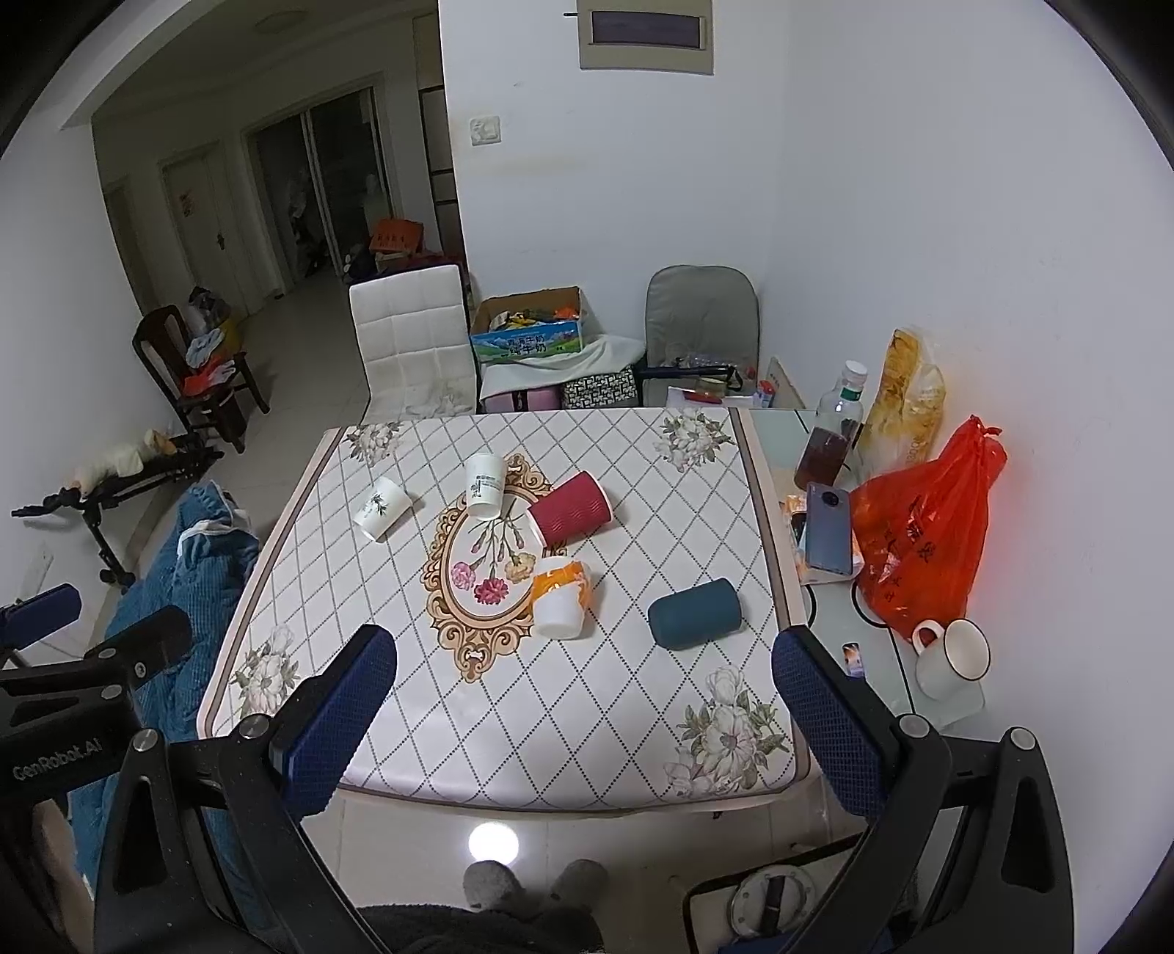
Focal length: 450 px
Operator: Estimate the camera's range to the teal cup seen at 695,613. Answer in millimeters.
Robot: Along the camera's viewing axis, the teal cup seen at 695,613 is 511 mm out.
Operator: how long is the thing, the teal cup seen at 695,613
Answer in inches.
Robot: The span of the teal cup seen at 695,613 along its longest direction is 4.5 in.
